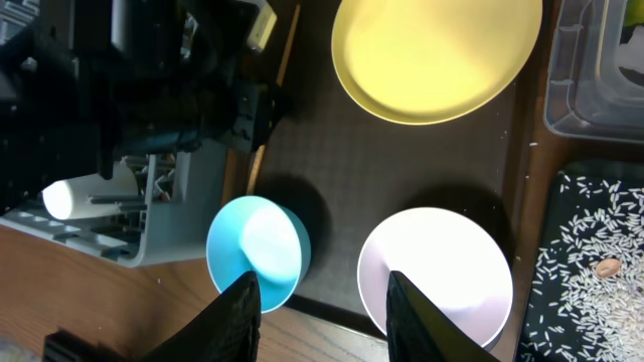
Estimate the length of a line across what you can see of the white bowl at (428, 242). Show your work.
Actual span ≈ 12.0 cm
Edges: (358, 264), (511, 284)
Apparent span = √((511 − 358)² + (284 − 264)²) = 154 px
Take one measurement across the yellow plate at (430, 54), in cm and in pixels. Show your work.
Actual span ≈ 17.2 cm
Edges: (334, 62), (524, 62)
Apparent span = 524 − 334 = 190 px
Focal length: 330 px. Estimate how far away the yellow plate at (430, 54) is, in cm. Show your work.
Depth = focal length × actual span ÷ apparent span = 330 × 17.2 ÷ 190 = 29.9 cm
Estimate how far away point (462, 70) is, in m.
0.30
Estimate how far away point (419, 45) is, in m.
0.32
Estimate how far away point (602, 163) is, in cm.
25.6
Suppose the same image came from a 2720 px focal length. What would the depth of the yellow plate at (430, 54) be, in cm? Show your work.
Depth = focal length × actual span ÷ apparent span = 2720 × 17.2 ÷ 190 = 246.2 cm
